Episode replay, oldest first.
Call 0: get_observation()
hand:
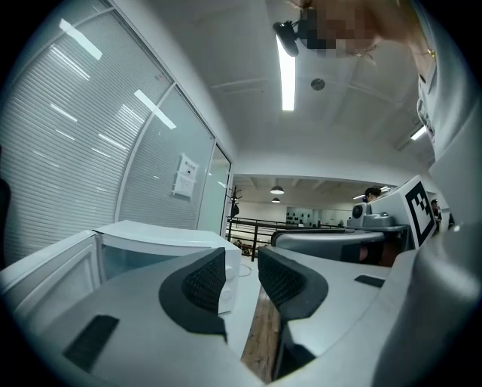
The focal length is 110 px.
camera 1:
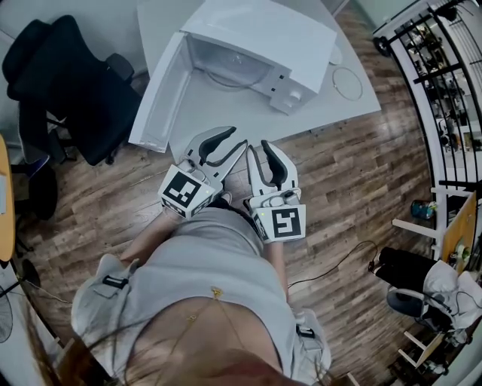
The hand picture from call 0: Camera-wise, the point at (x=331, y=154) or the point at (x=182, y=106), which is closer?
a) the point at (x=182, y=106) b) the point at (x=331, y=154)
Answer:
a)
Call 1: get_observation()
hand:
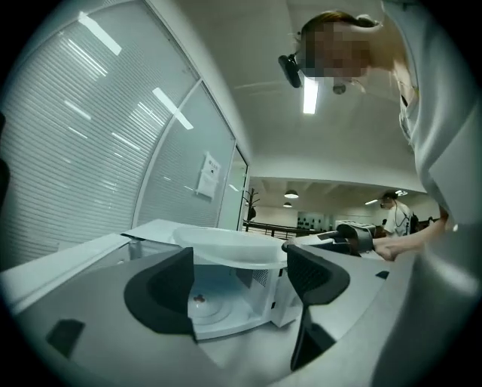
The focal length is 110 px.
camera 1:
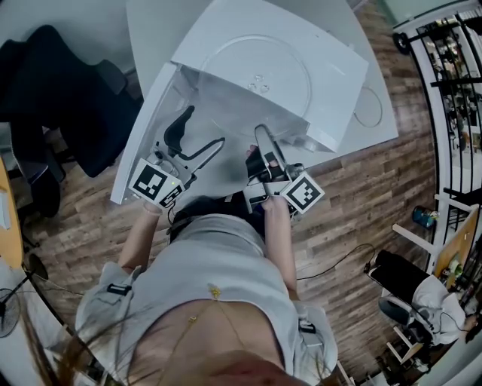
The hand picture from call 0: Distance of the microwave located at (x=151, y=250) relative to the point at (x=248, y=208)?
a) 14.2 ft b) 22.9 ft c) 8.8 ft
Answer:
a)
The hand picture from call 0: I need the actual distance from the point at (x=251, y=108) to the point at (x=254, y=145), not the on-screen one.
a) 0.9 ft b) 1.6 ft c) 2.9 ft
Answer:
c)
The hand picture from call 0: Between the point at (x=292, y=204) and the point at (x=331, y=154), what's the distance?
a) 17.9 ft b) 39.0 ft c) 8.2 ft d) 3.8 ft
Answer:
c)
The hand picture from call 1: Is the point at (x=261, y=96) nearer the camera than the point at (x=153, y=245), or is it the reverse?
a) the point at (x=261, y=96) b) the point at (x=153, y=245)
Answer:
b)
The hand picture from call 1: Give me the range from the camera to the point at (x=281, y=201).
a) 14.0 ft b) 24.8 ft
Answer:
a)
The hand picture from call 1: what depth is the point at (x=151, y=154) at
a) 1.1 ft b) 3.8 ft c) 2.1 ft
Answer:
c)
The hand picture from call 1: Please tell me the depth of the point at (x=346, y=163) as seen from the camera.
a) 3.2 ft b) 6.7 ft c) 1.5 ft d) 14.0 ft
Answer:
b)
